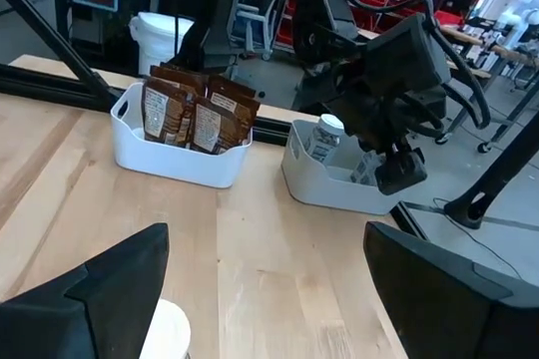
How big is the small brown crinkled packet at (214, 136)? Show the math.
Physical span ≈ 6.7 cm
Endpoints: (212, 154), (218, 107)
Apparent span = √((218 - 212)² + (154 - 107)²) = 47 px
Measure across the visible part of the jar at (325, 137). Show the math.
Physical span ≈ 4.7 cm
Endpoints: (313, 130), (338, 146)
Apparent span = √((338 - 313)² + (146 - 130)²) = 30 px
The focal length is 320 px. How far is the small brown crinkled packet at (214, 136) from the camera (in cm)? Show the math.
Distance from the camera = focal length · physical span / apparent span = 320 · 6.7 / 47 = 45.6 cm
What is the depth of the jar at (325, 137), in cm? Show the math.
Distance from the camera = focal length · physical span / apparent span = 320 · 4.7 / 30 = 50.1 cm
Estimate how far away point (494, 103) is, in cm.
371.3
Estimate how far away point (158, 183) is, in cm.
45.9
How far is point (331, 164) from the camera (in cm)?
61.7
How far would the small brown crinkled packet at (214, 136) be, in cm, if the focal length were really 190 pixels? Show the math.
Distance from the camera = focal length · physical span / apparent span = 190 · 6.7 / 47 = 27.1 cm
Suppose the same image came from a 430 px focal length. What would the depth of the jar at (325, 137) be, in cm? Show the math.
Distance from the camera = focal length · physical span / apparent span = 430 · 4.7 / 30 = 67.4 cm
